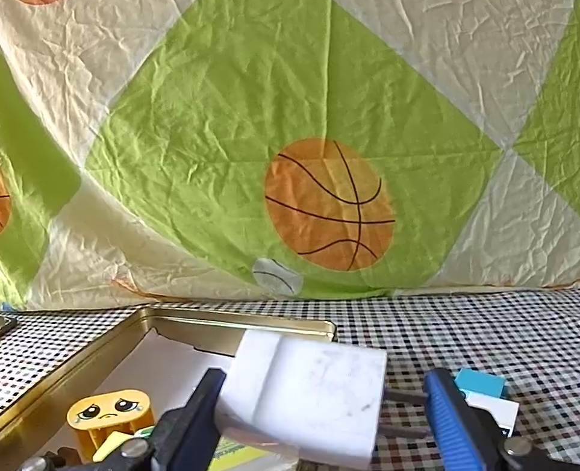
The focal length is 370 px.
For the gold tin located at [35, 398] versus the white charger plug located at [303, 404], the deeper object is the gold tin.
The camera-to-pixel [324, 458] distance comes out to 88 mm.
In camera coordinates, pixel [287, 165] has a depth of 417 mm.
